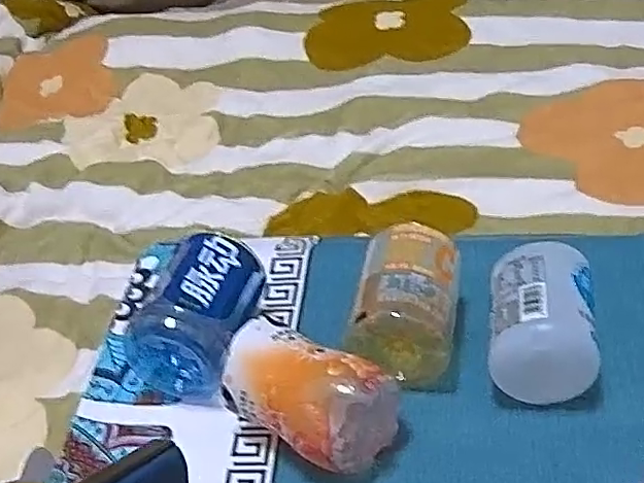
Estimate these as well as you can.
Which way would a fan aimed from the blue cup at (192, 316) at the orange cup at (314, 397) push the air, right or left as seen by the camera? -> right
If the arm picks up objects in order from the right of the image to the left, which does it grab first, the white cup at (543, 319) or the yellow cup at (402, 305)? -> the white cup
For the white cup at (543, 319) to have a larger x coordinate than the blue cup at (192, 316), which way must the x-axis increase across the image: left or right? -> right
